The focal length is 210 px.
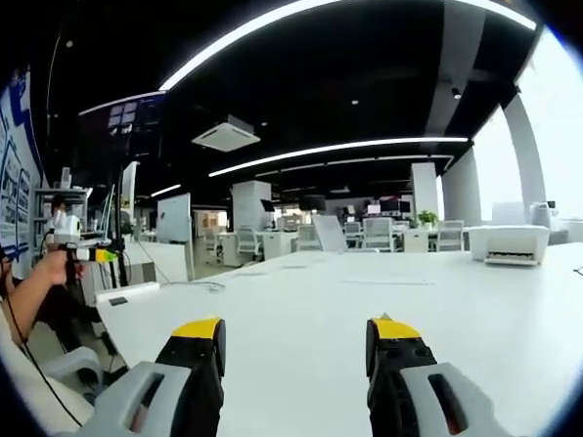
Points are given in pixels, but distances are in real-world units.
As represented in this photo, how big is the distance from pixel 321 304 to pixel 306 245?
340.3 cm

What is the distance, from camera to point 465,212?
360.6 cm

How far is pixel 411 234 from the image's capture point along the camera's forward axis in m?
2.723

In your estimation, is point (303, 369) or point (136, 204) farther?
point (136, 204)

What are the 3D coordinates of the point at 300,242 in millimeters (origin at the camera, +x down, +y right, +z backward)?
(462, 175, -3882)

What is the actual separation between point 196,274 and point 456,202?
6.312 m

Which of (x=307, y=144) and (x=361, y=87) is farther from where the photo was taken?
(x=307, y=144)

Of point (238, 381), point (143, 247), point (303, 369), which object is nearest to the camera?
point (238, 381)

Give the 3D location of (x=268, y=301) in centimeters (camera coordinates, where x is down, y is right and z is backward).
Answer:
(19.7, -5.5, -46.0)

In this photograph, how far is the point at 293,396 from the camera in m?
0.156

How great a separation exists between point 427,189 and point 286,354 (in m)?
5.759

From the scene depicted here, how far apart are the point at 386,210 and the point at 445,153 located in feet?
7.629

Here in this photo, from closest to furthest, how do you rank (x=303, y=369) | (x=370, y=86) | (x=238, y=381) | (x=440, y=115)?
(x=238, y=381) → (x=303, y=369) → (x=370, y=86) → (x=440, y=115)

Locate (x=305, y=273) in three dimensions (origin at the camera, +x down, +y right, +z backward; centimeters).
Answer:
(20.3, 5.2, -74.4)

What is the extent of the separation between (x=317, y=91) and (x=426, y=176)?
3962 mm

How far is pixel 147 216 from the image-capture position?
431.2 centimetres

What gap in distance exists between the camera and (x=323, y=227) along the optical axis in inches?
63.88

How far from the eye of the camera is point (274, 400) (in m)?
0.150

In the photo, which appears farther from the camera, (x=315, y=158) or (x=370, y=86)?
(x=315, y=158)

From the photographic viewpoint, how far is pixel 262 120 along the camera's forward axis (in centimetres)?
320.6

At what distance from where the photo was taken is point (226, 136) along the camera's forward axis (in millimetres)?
3199

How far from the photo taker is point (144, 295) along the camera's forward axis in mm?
433

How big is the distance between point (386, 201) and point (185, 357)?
5.674 meters
